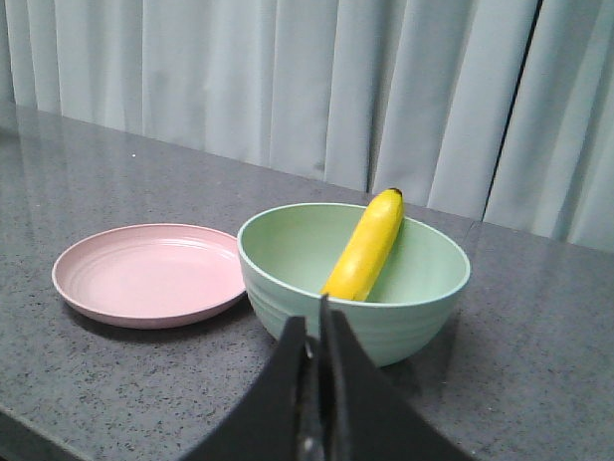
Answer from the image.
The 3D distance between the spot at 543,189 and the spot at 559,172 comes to 1.3 inches.
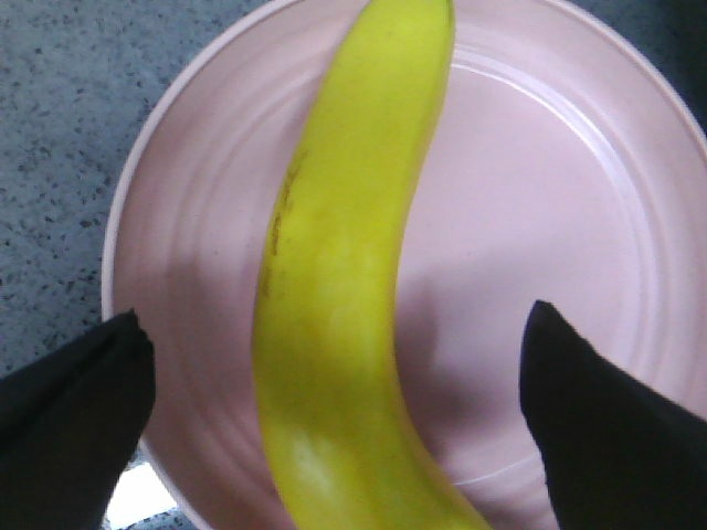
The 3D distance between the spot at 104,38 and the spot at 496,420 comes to 7.2 inches.
